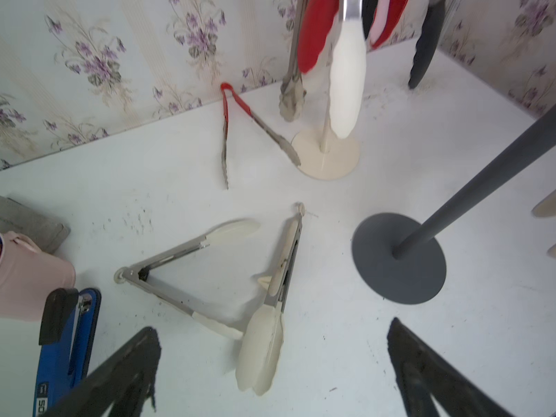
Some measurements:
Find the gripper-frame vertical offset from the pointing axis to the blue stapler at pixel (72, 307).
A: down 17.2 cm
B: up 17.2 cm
A: down 17.2 cm
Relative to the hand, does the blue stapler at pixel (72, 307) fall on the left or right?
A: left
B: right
A: left
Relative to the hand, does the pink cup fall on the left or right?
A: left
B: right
A: left
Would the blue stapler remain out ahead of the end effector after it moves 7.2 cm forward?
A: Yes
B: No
A: Yes
